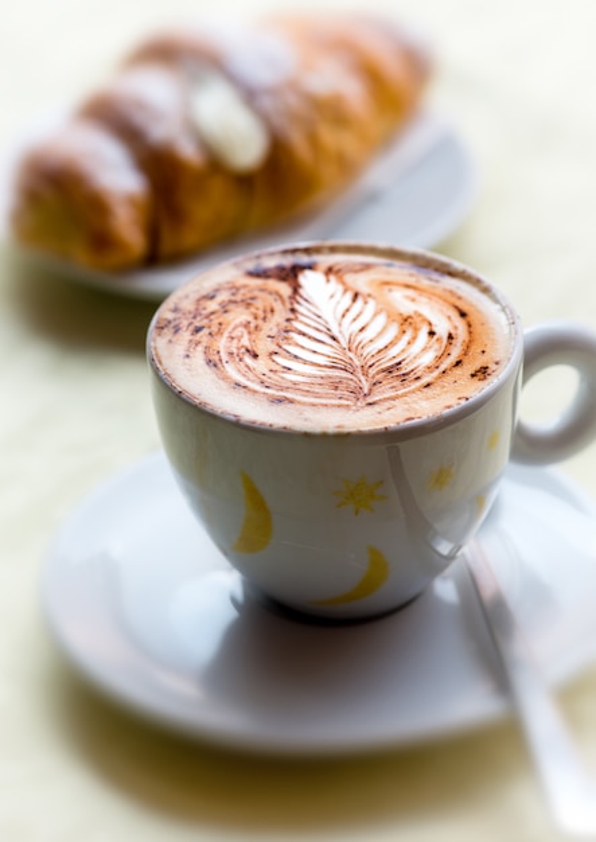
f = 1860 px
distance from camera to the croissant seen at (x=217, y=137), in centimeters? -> 59.7cm
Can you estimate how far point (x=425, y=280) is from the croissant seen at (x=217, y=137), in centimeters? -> 17.4cm
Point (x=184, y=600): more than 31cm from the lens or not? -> Yes
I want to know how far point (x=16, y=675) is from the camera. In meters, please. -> 0.427m
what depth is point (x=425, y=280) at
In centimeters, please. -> 44.3cm
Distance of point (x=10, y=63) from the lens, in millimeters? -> 739mm
